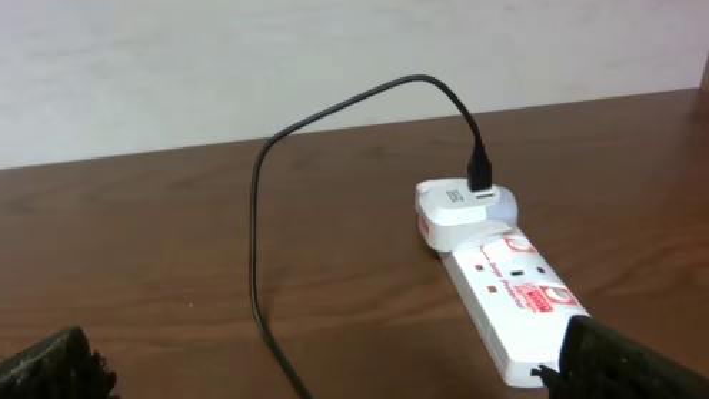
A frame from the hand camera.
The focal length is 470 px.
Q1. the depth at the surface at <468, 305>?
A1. about 32.9 centimetres

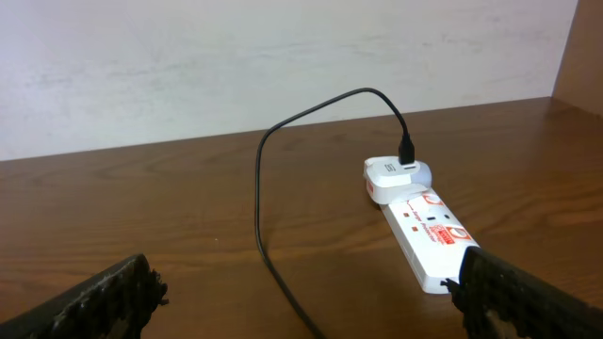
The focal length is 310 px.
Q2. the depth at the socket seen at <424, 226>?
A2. about 30.6 centimetres

